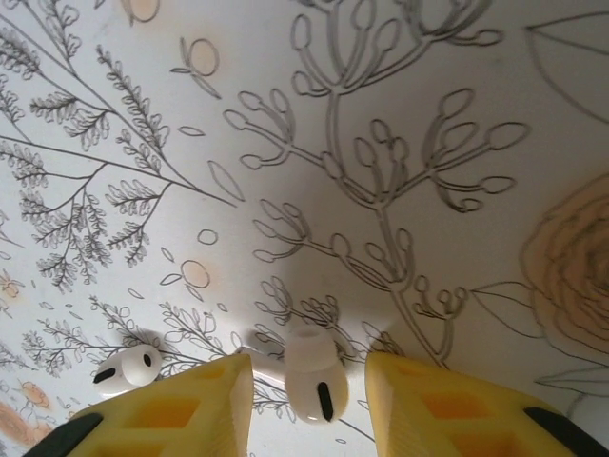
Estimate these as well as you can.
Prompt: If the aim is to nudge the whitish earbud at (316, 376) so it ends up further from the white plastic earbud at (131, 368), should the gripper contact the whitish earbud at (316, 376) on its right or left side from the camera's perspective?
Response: left

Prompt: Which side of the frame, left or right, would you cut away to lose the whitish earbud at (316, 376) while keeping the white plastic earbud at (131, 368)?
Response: right

